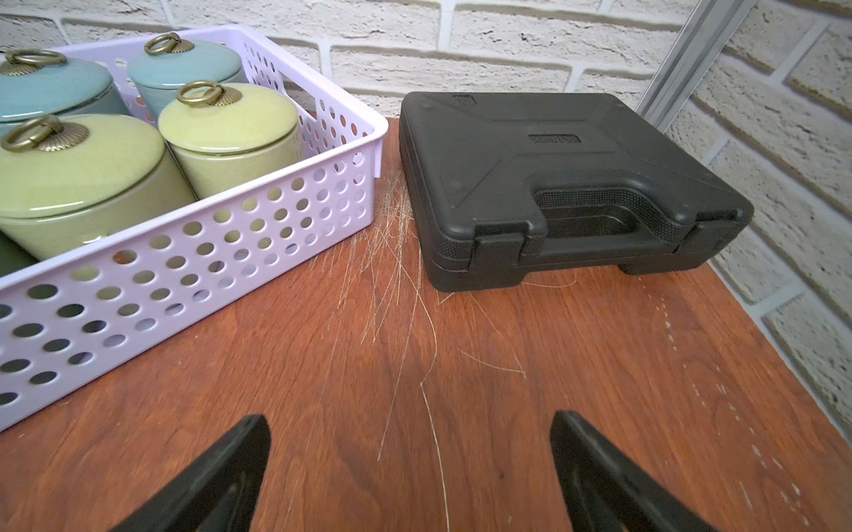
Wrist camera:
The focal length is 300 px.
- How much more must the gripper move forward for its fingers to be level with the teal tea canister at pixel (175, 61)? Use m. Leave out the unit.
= 0.201
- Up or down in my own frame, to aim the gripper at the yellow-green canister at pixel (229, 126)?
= up
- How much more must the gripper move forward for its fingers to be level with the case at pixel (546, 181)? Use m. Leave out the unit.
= 0.149
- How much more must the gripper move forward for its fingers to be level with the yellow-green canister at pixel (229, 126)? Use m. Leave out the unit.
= 0.125
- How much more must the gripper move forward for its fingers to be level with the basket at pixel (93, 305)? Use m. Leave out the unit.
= 0.055
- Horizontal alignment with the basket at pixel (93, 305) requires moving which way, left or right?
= left
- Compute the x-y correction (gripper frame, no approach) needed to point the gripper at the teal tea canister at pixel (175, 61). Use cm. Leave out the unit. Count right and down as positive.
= -18.1, -11.4
